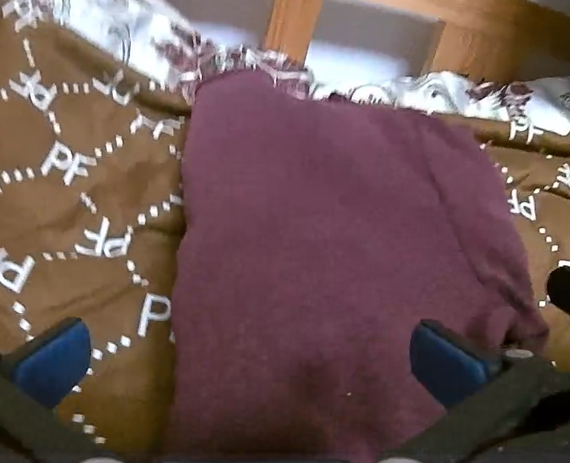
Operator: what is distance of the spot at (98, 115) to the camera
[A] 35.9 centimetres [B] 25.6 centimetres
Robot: [A]
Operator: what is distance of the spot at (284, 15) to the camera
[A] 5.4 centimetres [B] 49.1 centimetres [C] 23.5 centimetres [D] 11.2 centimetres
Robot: [B]
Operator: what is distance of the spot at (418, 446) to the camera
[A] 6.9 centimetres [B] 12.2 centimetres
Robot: [A]
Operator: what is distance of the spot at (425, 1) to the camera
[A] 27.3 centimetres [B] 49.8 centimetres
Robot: [B]
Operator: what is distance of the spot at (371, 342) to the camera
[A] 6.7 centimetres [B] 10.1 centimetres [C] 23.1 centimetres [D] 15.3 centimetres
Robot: [C]
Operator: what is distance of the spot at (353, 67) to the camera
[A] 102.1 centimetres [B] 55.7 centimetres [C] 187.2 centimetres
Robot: [B]
